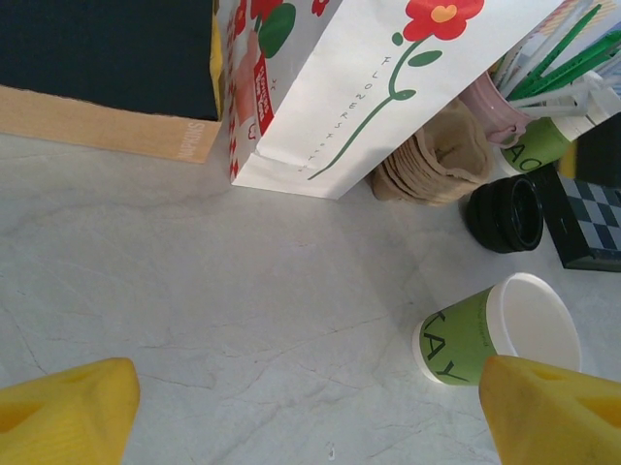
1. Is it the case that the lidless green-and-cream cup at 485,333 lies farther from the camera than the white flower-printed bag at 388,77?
Yep
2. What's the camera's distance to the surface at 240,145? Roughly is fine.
It's 32 cm away.
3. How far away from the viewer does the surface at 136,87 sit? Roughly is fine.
Estimated at 28 cm.
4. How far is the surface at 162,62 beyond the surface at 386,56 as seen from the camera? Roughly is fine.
Around 8 cm deeper.
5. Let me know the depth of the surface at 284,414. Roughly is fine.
Close to 28 cm.
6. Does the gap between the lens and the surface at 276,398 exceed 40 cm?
Nope
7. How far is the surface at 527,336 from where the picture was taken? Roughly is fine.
Estimated at 32 cm.
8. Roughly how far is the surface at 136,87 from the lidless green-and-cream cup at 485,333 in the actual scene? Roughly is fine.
Around 31 cm.
